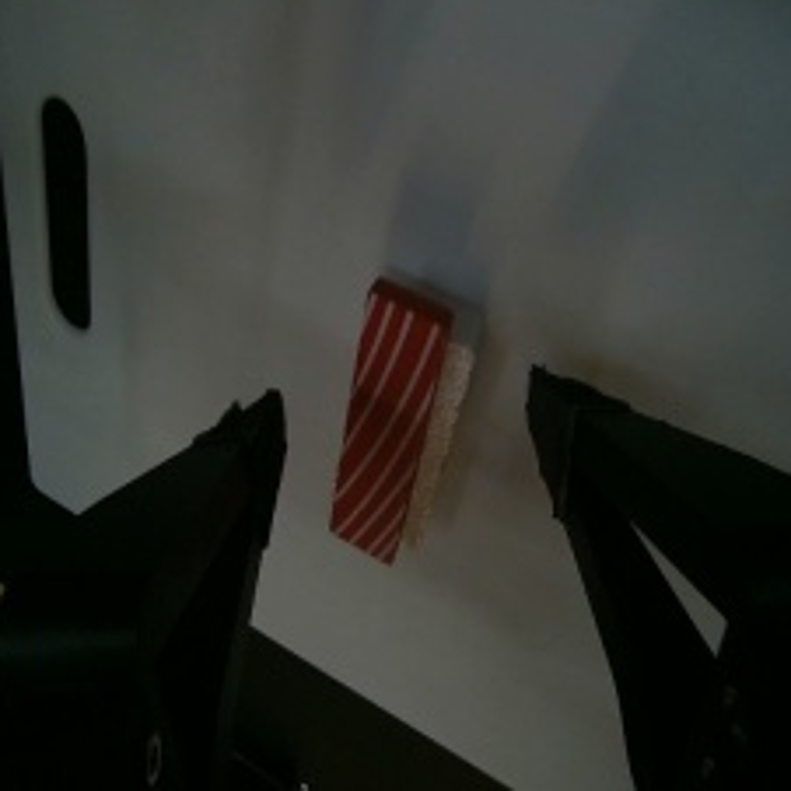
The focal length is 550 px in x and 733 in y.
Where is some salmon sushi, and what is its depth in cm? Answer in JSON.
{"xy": [404, 414], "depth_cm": 18.9}
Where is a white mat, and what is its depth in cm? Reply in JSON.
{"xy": [628, 141], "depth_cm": 16.7}
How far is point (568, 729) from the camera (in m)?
0.25
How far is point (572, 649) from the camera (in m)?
0.24
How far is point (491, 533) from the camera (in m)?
0.23
